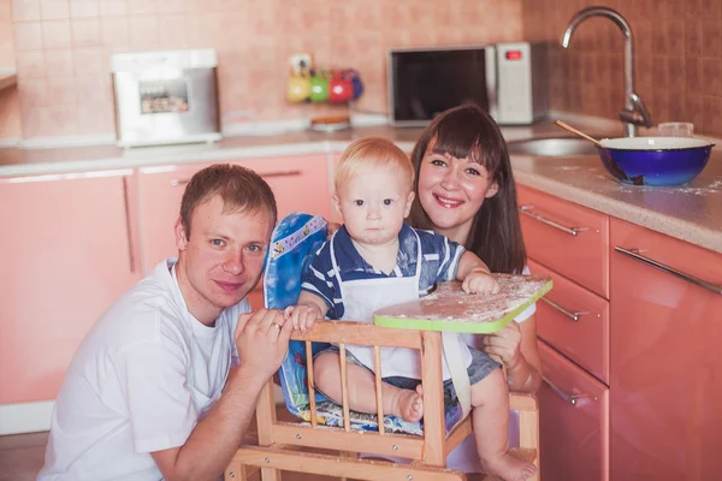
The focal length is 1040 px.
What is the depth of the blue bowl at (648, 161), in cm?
238.5
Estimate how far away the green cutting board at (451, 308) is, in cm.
160.4
